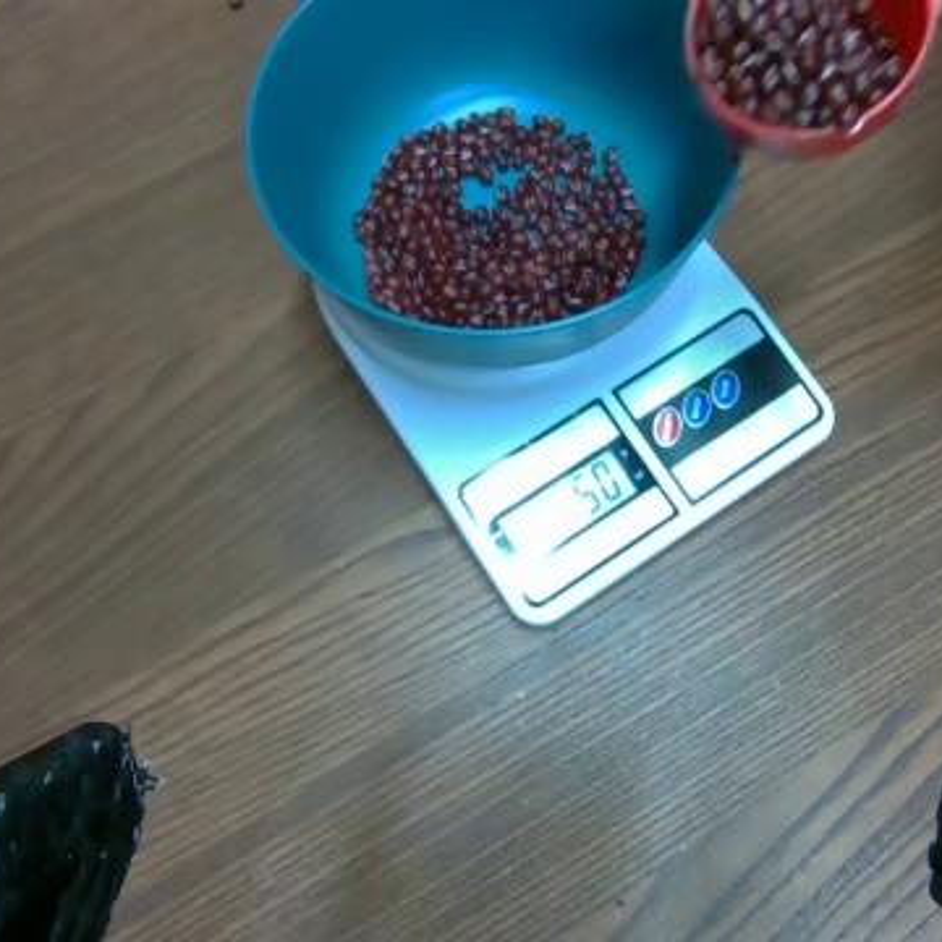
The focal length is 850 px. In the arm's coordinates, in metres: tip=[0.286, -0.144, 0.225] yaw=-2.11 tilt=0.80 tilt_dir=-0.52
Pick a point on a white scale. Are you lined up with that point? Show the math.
White scale: at (587, 453)
Spot straight below the gripper: (557, 776)
Error right in the picture ≈ 0.011 m
Error up in the picture ≈ 0.118 m
Picture right, in the arm's axes = (cos(yaw), sin(yaw)) = (cos(-2.11), sin(-2.11)) = (-0.513, -0.858)
Picture up, in the arm's axes = (-sin(yaw), cos(yaw)) = (0.858, -0.513)
Move = error right × picture right + error up × picture up = 0.011 × (-0.513, -0.858) + 0.118 × (0.858, -0.513) = (0.096, -0.070) m
New position = tip + move = (0.286, -0.144) + (0.096, -0.070) = (0.382, -0.214) m
Distance to move = √(0.096² + (-0.070)²) = 0.119 m
Lined up (within 0.02 m)? 0.119 ≥ 0.02, so no
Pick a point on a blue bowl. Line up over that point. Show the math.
Blue bowl: at (383, 66)
Spot straight below the gripper: (557, 776)
Error right in the picture ≈ -0.070 m
Error up in the picture ≈ 0.257 m
Picture right, in the arm's axes = (cos(yaw), sin(yaw)) = (cos(-2.11), sin(-2.11)) = (-0.513, -0.858)
Picture up, in the arm's axes = (-sin(yaw), cos(yaw)) = (0.858, -0.513)
Move = error right × picture right + error up × picture up = -0.070 × (-0.513, -0.858) + 0.257 × (0.858, -0.513) = (0.256, -0.072) m
New position = tip + move = (0.286, -0.144) + (0.256, -0.072) = (0.542, -0.216) m
Distance to move = √(0.256² + (-0.072)²) = 0.266 m
Lined up before the move (within 0.02 m)? 0.266 ≥ 0.02, so no
